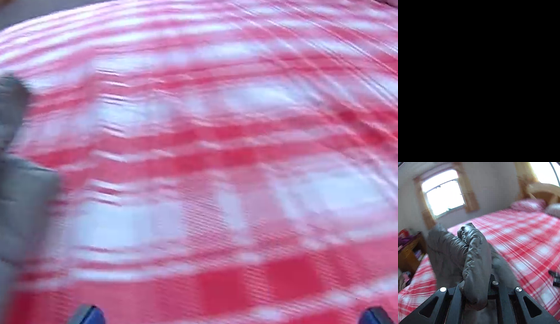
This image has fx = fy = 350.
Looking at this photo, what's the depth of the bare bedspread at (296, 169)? 22.0 cm
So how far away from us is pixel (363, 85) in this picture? 32.9 cm
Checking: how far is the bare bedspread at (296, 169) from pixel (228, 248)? 7.9 cm
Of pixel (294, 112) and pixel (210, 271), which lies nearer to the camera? pixel (210, 271)
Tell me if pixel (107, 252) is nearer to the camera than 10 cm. no
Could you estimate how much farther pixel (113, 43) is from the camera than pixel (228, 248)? 36.9 cm
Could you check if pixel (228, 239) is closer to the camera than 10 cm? no
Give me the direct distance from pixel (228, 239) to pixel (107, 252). 6.7 cm
